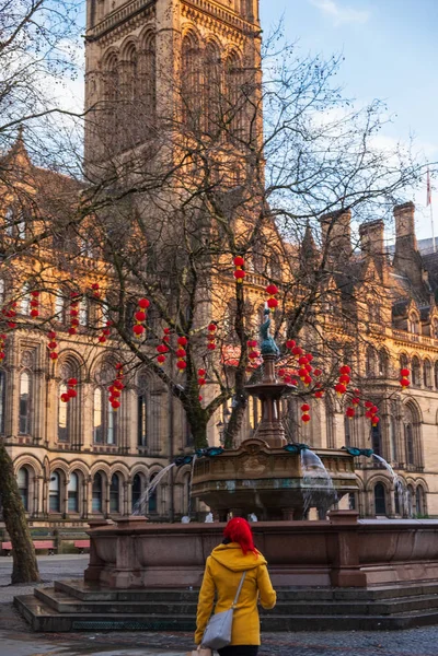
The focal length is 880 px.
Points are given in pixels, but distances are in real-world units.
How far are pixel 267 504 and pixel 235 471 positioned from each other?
31.7 inches

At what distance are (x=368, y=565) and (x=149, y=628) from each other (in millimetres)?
3133

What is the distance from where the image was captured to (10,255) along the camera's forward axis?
16.1 m

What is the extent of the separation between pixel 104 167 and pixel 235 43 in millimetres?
47825

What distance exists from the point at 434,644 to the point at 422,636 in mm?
566

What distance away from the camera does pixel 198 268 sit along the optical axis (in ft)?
65.6

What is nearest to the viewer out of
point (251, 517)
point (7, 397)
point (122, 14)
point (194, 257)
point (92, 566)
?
point (92, 566)

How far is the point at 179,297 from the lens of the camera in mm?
19688

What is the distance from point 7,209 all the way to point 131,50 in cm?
4807

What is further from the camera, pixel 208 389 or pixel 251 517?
pixel 208 389

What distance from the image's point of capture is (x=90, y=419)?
1905 inches

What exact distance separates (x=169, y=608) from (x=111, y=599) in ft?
3.29

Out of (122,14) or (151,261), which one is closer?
(151,261)

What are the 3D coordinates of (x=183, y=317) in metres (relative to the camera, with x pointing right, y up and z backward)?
(-0.81, 0.24, -20.06)

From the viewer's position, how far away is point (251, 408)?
53312 mm

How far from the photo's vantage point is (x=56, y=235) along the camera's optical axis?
16297mm

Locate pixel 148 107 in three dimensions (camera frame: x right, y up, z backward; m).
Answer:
(-1.54, 4.80, -19.17)

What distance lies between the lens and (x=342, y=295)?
2012 centimetres

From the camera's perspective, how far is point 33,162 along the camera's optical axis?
53.9 ft

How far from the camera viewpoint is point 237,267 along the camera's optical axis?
1725 centimetres

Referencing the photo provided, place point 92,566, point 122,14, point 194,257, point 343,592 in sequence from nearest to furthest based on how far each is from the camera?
point 343,592
point 92,566
point 194,257
point 122,14

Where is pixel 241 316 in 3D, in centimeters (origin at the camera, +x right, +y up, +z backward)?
(48, 25, -1902)

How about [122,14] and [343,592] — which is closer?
[343,592]
